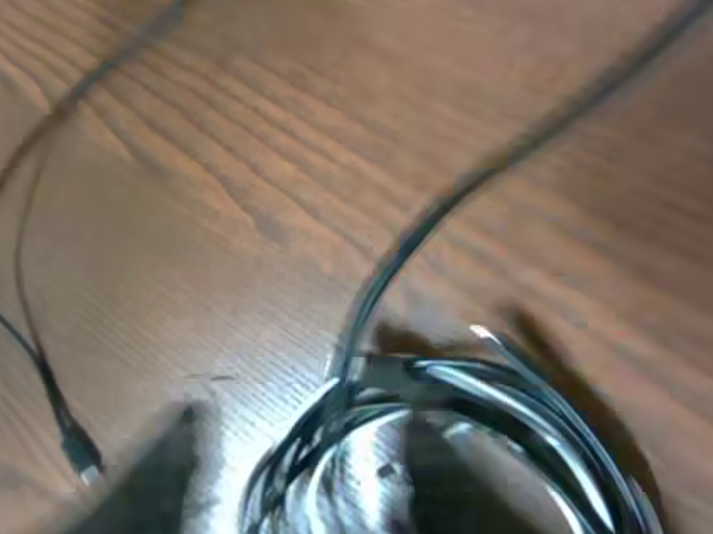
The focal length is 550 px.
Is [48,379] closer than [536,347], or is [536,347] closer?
[536,347]

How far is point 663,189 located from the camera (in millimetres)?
221

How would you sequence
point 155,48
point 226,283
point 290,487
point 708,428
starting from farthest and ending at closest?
point 155,48 → point 226,283 → point 290,487 → point 708,428

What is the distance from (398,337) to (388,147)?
86 mm

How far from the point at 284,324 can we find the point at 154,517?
19.2 cm

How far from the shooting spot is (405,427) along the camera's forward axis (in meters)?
0.236

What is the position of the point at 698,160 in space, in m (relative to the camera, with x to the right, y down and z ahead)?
(0.126, -0.040, 0.219)

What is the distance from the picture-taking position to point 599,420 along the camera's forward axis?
22.0 centimetres

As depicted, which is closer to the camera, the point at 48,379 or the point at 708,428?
the point at 708,428

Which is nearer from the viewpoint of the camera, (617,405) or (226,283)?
(617,405)

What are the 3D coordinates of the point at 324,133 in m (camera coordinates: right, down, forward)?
(-0.016, -0.064, 0.262)

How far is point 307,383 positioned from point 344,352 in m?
0.023

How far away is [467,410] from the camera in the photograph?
0.229 meters

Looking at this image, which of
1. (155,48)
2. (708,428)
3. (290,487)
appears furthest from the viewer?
(155,48)

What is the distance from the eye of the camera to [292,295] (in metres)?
0.260

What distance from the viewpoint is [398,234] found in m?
0.248

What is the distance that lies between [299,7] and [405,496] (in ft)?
0.857

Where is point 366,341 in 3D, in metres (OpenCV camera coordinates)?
(0.004, 0.033, 0.248)

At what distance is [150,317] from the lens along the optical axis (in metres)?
0.282

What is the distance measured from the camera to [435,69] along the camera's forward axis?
25.0 cm

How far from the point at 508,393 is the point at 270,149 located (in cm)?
15.6

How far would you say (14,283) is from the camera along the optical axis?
0.313 meters

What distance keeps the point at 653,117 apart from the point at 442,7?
0.100 meters
